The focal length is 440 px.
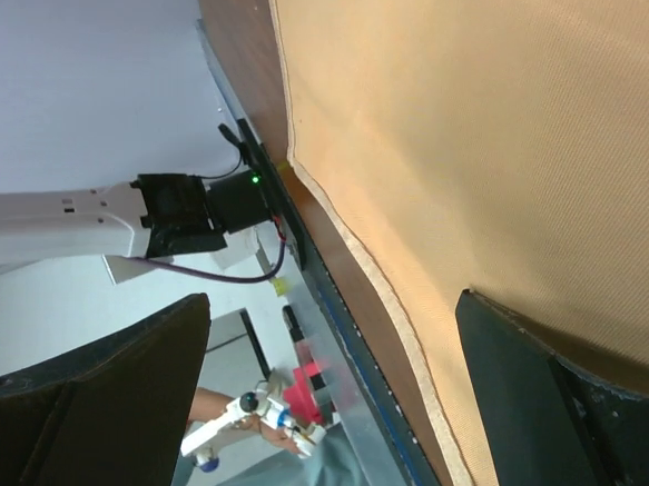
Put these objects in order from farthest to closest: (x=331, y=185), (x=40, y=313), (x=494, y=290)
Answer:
(x=40, y=313) > (x=331, y=185) > (x=494, y=290)

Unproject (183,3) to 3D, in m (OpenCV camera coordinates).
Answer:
(-0.191, -0.323, 0.594)

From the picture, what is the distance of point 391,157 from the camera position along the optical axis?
0.164m

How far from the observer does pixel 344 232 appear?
24.7 centimetres

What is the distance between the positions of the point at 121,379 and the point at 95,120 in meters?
0.694

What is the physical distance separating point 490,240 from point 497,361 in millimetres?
33

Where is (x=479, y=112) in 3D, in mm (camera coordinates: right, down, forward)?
(37, -31, 104)

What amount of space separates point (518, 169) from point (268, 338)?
2.608 meters

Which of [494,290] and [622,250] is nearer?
[622,250]

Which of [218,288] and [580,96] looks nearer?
[580,96]

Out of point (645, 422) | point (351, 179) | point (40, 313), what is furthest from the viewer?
point (40, 313)

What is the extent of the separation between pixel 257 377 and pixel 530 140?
8.600 feet

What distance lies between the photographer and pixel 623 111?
6.9 cm

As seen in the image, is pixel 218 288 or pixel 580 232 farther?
pixel 218 288

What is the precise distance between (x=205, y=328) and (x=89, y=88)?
0.626 metres

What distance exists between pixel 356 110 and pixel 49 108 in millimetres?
620

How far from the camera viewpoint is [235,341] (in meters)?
2.678

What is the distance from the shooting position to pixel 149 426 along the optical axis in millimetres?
103

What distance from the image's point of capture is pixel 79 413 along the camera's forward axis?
76 millimetres

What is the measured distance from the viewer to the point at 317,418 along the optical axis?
107.3 cm

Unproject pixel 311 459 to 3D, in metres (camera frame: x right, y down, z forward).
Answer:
(-0.031, 0.508, 1.016)

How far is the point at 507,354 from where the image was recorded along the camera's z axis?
0.108 metres

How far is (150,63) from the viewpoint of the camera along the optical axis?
641 millimetres
